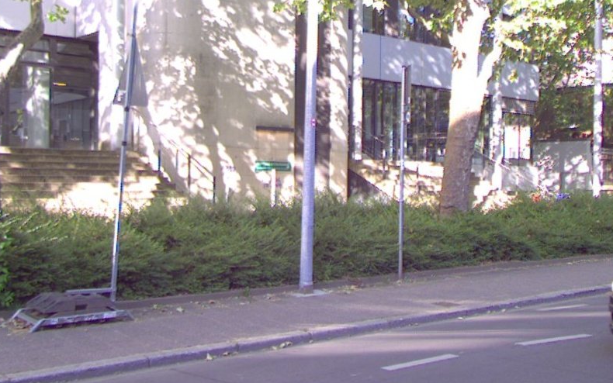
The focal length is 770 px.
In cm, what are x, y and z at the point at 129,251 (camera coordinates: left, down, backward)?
(215, 70, -934)

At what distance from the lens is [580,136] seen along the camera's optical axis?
45.9 m

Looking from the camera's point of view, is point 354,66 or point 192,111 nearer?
point 192,111

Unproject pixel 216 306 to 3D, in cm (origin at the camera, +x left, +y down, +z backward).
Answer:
(109, 133, -925)

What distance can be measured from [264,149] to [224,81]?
210 cm

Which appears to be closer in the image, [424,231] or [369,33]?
[424,231]

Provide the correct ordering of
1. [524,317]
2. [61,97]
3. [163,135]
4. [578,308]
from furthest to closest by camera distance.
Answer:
[61,97] > [163,135] > [578,308] > [524,317]

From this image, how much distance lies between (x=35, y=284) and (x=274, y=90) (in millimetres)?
12921

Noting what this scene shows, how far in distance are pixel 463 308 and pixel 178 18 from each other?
11824mm

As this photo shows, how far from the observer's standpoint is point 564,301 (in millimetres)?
10977

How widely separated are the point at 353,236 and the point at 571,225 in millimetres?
6201

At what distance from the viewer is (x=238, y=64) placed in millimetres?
19803

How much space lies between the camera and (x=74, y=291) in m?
8.11

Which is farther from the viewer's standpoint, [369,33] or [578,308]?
[369,33]

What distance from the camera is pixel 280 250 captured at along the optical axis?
1109 cm

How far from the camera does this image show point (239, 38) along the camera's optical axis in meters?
19.8

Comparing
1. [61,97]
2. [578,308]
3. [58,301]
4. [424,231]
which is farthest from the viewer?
[61,97]

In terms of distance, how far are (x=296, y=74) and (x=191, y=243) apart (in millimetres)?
11657

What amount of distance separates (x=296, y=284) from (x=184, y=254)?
5.51ft

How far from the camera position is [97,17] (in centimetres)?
2093

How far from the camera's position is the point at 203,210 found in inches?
458

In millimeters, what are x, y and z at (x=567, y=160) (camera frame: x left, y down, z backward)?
(-15588, -1781, -46377)

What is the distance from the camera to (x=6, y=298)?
26.3ft
